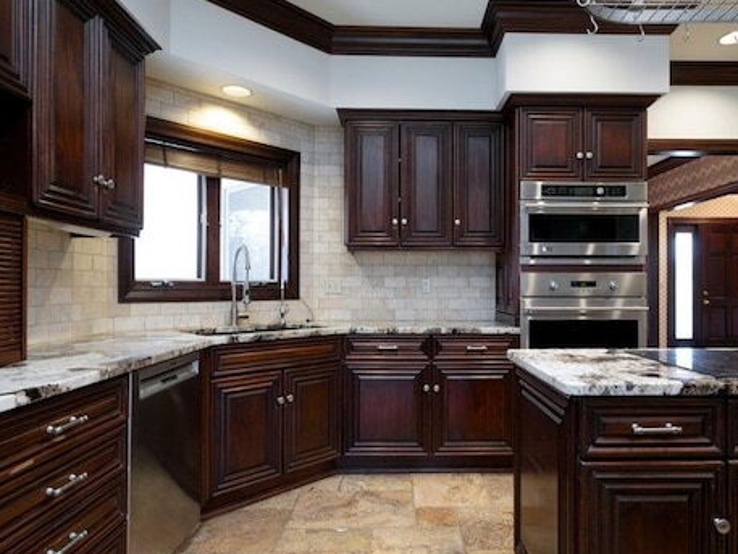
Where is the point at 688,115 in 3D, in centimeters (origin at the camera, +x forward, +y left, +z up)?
(358, -232, 117)

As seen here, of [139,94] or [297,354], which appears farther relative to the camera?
[297,354]

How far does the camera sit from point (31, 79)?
1.77 meters

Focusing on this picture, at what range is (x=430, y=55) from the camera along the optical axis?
3.41 metres

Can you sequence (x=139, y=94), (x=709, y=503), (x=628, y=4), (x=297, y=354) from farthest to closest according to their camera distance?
(x=297, y=354), (x=139, y=94), (x=628, y=4), (x=709, y=503)

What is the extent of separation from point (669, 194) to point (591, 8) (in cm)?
524

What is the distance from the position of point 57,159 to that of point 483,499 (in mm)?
2521

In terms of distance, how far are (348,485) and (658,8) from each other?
281 cm

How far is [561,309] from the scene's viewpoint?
9.97ft

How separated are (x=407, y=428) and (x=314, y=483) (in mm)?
642

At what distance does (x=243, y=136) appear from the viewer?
346cm

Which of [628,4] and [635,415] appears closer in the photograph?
[635,415]

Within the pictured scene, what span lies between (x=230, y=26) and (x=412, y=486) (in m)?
2.79

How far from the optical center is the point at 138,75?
250 cm

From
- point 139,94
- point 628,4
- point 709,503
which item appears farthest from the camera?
point 139,94

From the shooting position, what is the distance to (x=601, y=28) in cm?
304

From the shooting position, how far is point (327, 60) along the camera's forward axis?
11.2 feet

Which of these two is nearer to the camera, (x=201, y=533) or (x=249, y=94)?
(x=201, y=533)

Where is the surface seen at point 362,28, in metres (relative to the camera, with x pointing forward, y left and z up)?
(3.36, 0.03, 1.59)

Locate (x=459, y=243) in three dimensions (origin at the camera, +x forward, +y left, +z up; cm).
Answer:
(343, -62, 23)

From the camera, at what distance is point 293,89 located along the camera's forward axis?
3237 millimetres

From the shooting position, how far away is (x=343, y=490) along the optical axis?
2975 mm

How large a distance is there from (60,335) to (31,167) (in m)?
0.98
